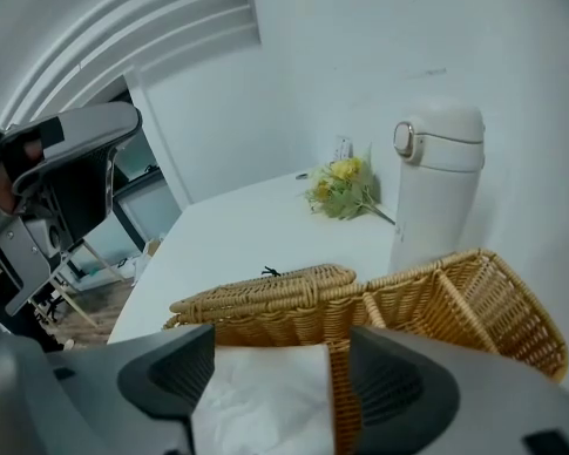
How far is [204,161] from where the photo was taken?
1197 mm

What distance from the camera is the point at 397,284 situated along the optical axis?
0.388 ft

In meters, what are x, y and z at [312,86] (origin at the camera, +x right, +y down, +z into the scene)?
(0.095, -0.461, 0.492)

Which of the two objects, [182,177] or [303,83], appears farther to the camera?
[182,177]

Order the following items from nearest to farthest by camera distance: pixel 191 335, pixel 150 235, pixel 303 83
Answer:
1. pixel 191 335
2. pixel 303 83
3. pixel 150 235

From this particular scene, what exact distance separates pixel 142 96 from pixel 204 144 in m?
0.59

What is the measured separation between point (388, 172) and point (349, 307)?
0.29 metres

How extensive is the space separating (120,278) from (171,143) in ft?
5.63

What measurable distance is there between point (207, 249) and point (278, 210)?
200mm

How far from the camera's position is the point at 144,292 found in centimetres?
29.5

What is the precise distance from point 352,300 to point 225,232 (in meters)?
0.36

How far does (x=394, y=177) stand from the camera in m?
0.29

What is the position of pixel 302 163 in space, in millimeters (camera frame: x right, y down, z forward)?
(103, -370, 994)

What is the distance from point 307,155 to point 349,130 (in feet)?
1.48

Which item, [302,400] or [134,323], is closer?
[302,400]

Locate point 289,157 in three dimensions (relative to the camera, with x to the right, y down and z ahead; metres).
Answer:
(0.038, -0.534, 1.308)

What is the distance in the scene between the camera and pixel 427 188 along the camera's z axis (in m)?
0.10

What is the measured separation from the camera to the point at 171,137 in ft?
3.51

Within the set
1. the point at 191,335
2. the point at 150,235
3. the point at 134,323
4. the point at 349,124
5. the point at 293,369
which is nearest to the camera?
the point at 191,335

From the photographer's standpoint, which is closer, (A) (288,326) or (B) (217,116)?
(A) (288,326)

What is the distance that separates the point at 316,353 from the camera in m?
0.11

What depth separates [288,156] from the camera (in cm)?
131.0

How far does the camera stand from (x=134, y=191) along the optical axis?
4.549ft
